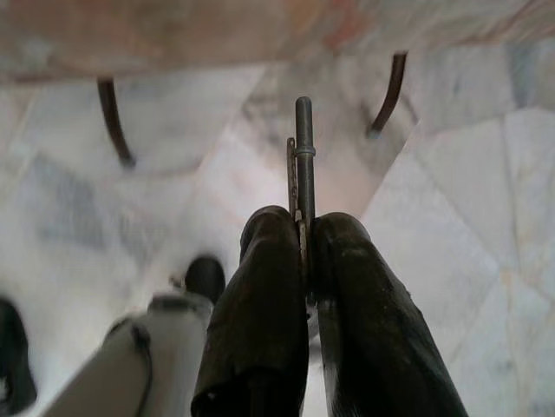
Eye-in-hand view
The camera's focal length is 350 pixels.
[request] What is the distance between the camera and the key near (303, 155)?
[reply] Close to 10.4 centimetres.
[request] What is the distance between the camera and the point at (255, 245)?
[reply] Close to 7.4 centimetres.
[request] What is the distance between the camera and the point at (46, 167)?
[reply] Close to 59.4 centimetres.
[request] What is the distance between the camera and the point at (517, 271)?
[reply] Close to 70.8 centimetres.
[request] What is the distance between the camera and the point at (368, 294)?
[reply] Close to 6.1 centimetres.
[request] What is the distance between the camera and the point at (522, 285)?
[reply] Close to 70.8 centimetres.
